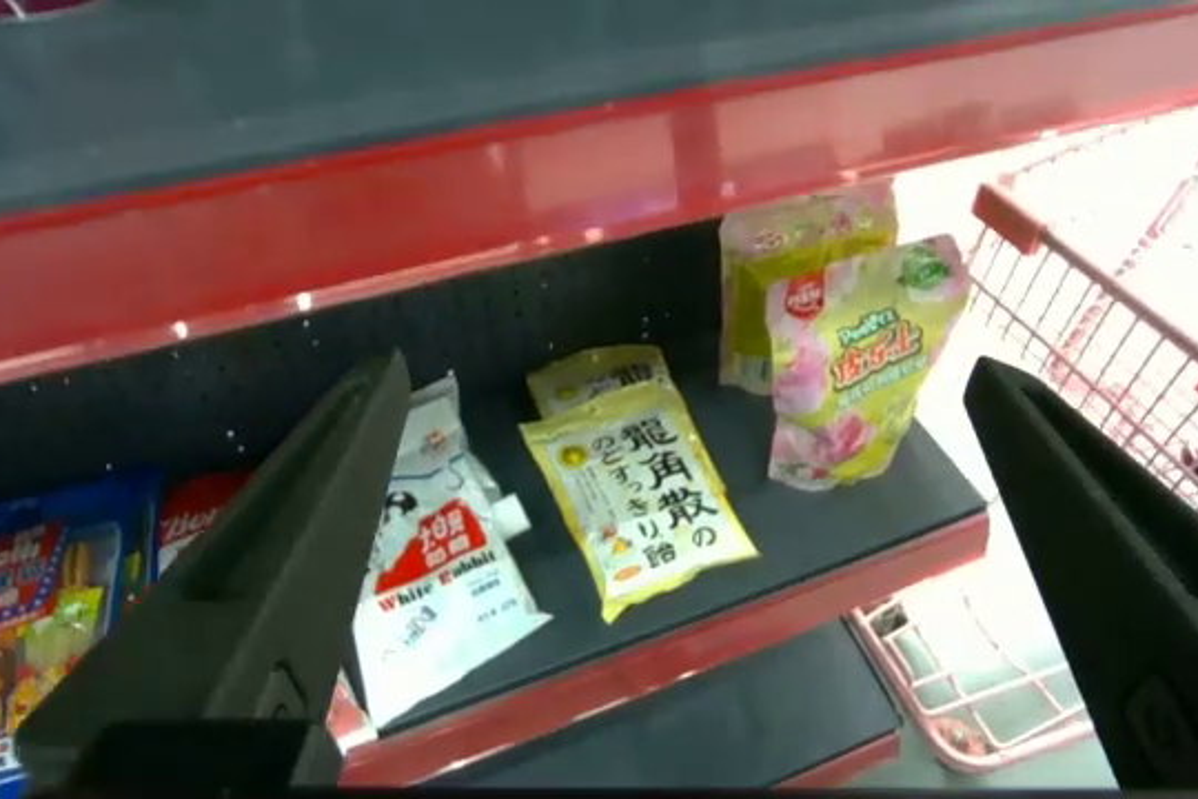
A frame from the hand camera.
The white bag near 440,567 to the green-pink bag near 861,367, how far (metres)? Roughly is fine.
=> 0.34
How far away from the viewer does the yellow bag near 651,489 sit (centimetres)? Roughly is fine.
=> 58
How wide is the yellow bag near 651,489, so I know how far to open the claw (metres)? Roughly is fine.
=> 0.13
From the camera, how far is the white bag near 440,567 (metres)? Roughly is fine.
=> 0.53
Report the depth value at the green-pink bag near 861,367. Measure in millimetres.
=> 544
